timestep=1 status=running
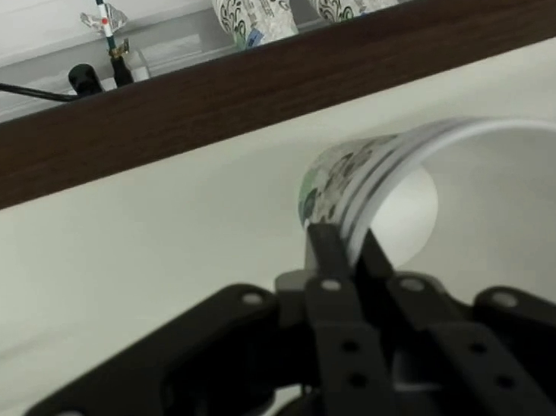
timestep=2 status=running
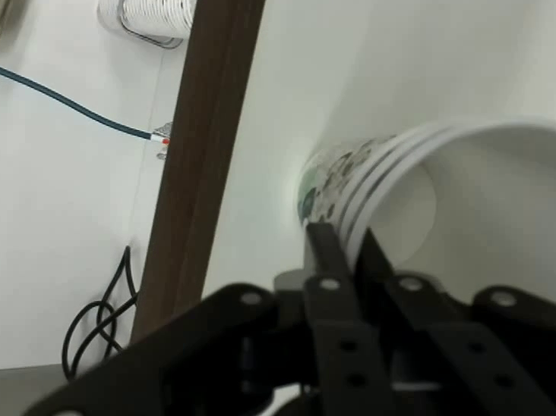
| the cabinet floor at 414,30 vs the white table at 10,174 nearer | cabinet floor |
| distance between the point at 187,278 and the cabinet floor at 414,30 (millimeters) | 175 |
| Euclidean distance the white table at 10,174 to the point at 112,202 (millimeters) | 179 |
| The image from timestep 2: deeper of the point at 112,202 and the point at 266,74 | point at 112,202 |
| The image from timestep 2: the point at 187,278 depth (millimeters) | 271 |
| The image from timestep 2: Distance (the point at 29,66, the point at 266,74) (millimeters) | 675 |
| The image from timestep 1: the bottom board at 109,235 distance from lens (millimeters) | 294 |
